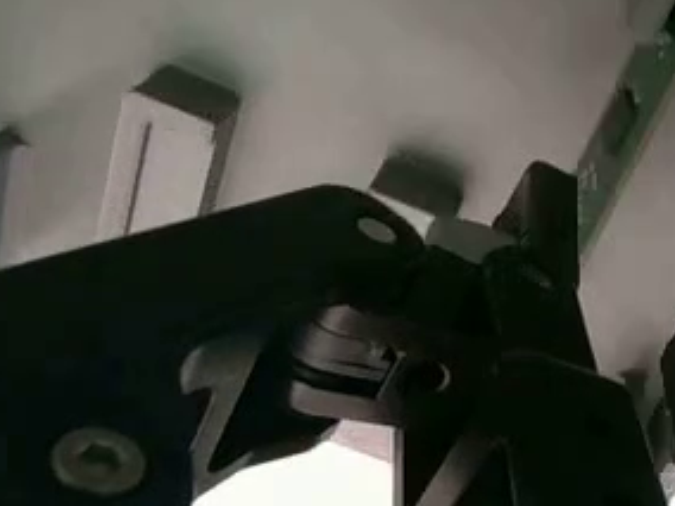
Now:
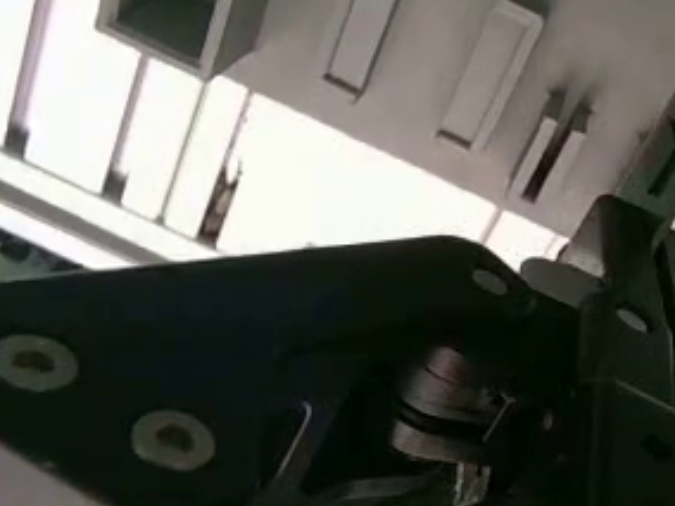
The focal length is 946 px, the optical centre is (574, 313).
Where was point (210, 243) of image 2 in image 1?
out of view
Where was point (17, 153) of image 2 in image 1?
out of view
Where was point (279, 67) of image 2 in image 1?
hidden
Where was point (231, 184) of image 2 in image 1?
hidden
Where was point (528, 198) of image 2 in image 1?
hidden
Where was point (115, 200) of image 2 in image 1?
out of view
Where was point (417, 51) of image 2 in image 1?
hidden
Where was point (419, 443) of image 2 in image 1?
moved
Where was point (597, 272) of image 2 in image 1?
moved
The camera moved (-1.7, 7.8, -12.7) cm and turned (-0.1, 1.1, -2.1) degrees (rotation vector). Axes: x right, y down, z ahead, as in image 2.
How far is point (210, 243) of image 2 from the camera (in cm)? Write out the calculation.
Match in image 1: out of view, so can't triangulate
Estimated depth ≈ 38.4 cm
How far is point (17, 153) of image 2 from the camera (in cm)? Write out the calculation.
Match in image 1: out of view, so can't triangulate
Estimated depth ≈ 36.9 cm
